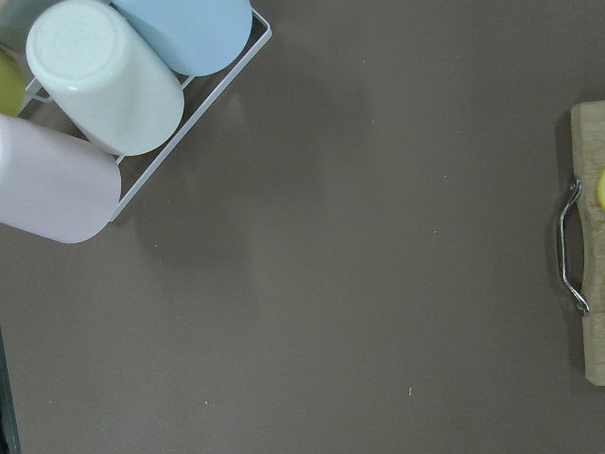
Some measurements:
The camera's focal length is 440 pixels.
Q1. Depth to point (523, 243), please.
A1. The picture puts point (523, 243) at a depth of 0.380 meters.

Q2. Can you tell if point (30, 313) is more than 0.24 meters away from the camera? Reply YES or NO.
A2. YES

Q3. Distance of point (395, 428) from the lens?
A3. In camera coordinates, point (395, 428) has a depth of 0.399 meters.

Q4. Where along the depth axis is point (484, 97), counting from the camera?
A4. Point (484, 97) appears at a camera distance of 0.374 meters.

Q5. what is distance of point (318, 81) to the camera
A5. Seen from the camera, point (318, 81) lies at a depth of 0.382 meters.

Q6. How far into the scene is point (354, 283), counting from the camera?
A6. Point (354, 283) sits 0.392 meters from the camera.

